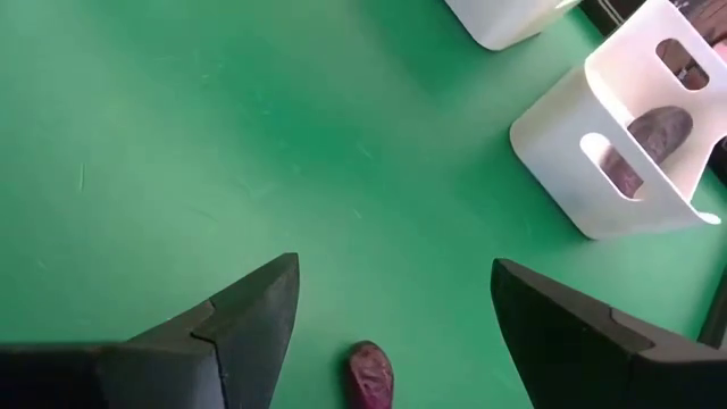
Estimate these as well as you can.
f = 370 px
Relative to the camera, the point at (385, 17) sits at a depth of 29.8 centimetres.
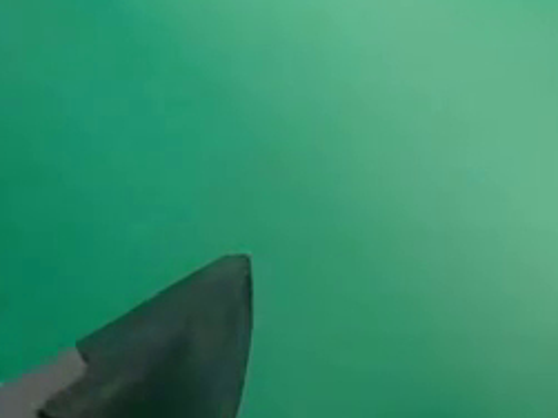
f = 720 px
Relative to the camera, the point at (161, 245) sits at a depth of 21.4 centimetres.
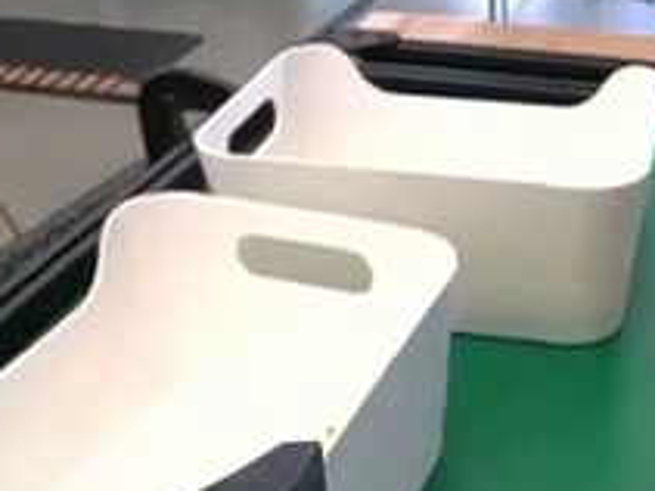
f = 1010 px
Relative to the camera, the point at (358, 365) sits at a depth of 39.0 centimetres.
